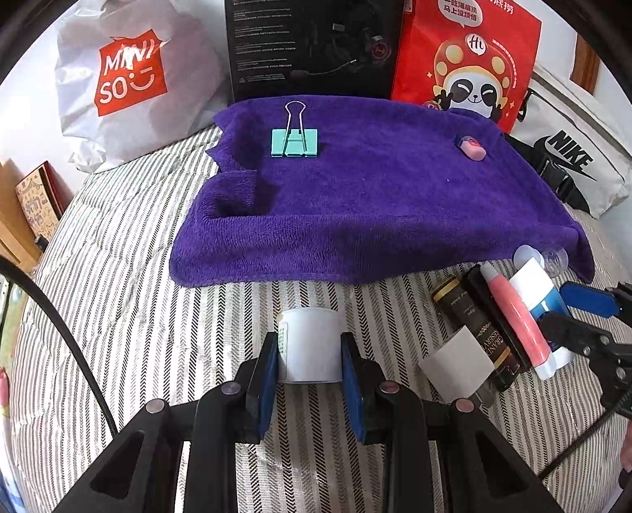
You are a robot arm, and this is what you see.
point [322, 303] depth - 138 millimeters
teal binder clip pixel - [295, 142]
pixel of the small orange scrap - No small orange scrap in this image
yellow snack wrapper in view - No
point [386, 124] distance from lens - 263 millimeters
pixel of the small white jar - [308, 344]
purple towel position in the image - [374, 204]
